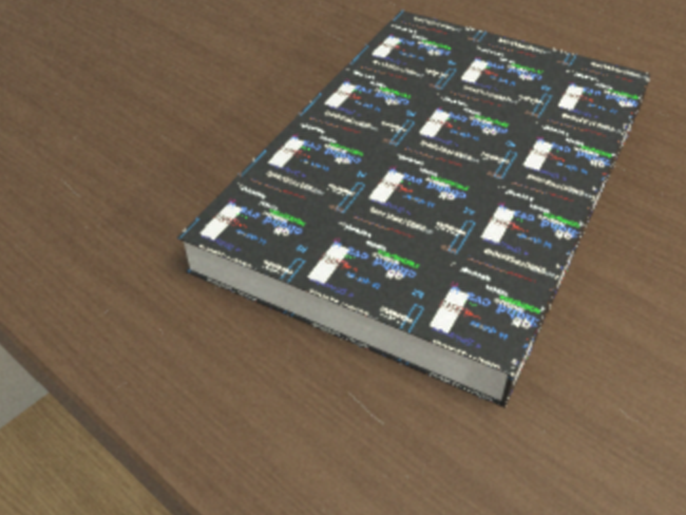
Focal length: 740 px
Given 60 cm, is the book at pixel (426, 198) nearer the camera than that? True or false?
true

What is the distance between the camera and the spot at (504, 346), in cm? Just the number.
28.1

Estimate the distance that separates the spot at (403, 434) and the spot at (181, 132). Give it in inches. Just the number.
8.8

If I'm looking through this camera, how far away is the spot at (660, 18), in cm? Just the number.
49.3

